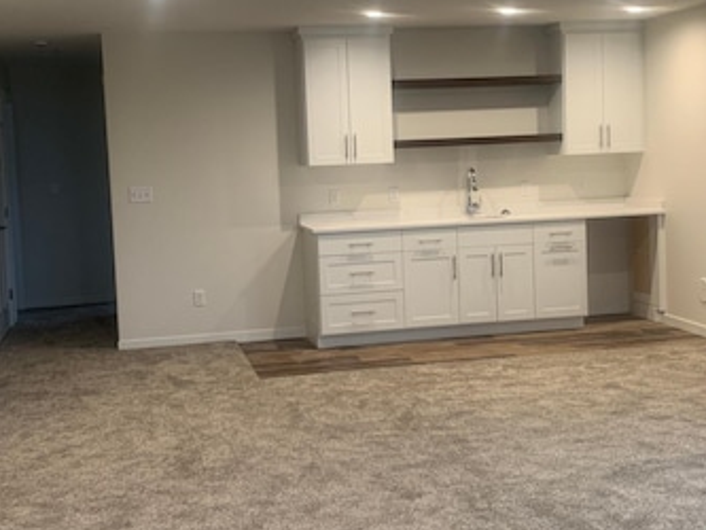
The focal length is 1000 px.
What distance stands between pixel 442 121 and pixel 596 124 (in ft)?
3.90

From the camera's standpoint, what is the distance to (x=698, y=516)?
3752 millimetres

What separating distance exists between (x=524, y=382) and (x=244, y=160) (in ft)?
9.25

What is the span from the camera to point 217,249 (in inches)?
297

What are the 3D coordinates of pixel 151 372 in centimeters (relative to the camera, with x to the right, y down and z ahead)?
(-131, 70, 662)

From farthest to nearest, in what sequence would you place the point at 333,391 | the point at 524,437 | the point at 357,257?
1. the point at 357,257
2. the point at 333,391
3. the point at 524,437

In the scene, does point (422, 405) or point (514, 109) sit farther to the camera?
point (514, 109)

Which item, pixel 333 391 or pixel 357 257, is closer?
pixel 333 391

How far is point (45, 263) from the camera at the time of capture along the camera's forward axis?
9.72 metres

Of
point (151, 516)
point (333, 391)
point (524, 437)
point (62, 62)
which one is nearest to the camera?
point (151, 516)

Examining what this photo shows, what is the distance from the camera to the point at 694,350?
6.57 m

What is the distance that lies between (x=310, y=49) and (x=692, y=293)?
326 cm

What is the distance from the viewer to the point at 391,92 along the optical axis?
293 inches

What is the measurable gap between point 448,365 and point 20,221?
5.01m

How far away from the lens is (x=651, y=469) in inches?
169

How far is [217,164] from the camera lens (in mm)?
7468

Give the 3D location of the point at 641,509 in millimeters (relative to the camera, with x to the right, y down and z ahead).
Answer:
(1094, 926, 3837)

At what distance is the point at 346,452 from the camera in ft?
15.5

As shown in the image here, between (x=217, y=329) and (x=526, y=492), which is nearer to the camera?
(x=526, y=492)

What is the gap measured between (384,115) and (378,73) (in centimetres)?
31

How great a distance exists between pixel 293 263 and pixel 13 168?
11.2 ft

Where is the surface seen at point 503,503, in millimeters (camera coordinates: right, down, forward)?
(591, 932, 3972)

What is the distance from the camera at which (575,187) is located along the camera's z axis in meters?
8.04
